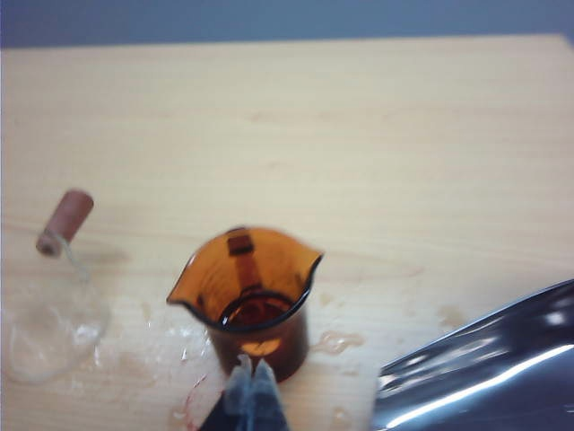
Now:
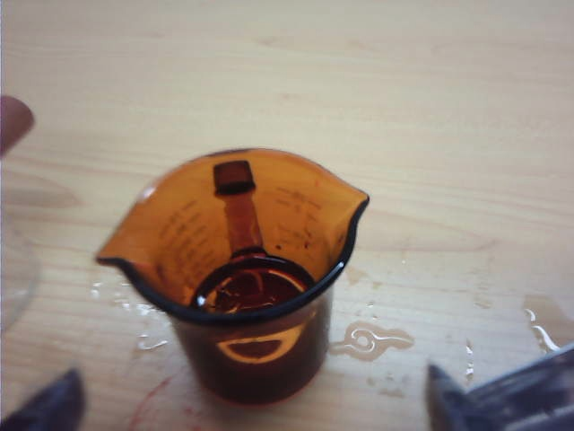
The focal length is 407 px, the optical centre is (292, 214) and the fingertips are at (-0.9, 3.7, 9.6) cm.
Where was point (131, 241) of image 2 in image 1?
[184, 288]
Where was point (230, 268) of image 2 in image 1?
[242, 299]
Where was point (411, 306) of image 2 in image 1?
[363, 318]
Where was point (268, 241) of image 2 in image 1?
[264, 281]
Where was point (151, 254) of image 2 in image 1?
[195, 294]
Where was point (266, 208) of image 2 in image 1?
[262, 262]
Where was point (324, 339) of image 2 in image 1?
[305, 342]
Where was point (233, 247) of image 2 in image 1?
[242, 286]
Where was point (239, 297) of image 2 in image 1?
[249, 317]
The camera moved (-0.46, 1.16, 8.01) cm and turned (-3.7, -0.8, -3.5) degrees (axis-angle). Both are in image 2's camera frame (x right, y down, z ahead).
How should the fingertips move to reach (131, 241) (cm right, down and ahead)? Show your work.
Same point in image 1: (184, 288)
Lens distortion: small
Without the rotation = (184, 288) rotated by (3.7, 0.8, 3.5) degrees = (188, 254)
Shift in x = 188 - 131 = 57 px
Pixels from centre = 188 - 292 = -104 px
Depth = (focal length · move right - pixels from centre · move ahead) / shift = (407 · (-0.46) - (-104) · 8.01) / 57 = (-187.22 - (-833.04)) / 57 = 645.82 / 57 = 11.3 cm
Right of the camera = (x - centre x) · depth / focal length = (131 - 292) · 11.3 / 407 = -4.5 cm
Down from the camera = (y - centre y) · depth / focal length = (241 - 214) · 11.3 / 407 = 0.7 cm
Offset = (right, down, depth) - fingertips = (-4.5, 0.7, 11.3) - (-0.9, 3.7, 9.6) = (-3.6, -3.0, 1.7) cm
Between the fingers? no
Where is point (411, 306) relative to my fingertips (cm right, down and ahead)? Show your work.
Same point in image 1: (363, 318)
Lens distortion: small
Without the rotation = (363, 318) rotated by (3.7, 0.8, 3.5) degrees = (362, 295)
Shift in x = 362 - 411 = -49 px
Pixels from centre = 362 - 292 = 70 px
Depth = (focal length · move right - pixels from centre · move ahead) / shift = (407 · (-0.46) - 70 · 8.01) / (-49) = (-187.22 - 560.7) / (-49) = -747.92 / (-49) = 15.3 cm
Right of the camera = (x - centre x) · depth / focal length = (411 - 292) · 15.3 / 407 = 4.5 cm
Down from the camera = (y - centre y) · depth / focal length = (306 - 214) · 15.3 / 407 = 3.5 cm
Offset = (right, down, depth) - fingertips = (4.5, 3.5, 15.3) - (-0.9, 3.7, 9.6) = (5.4, -0.2, 5.7) cm
Between the fingers? no
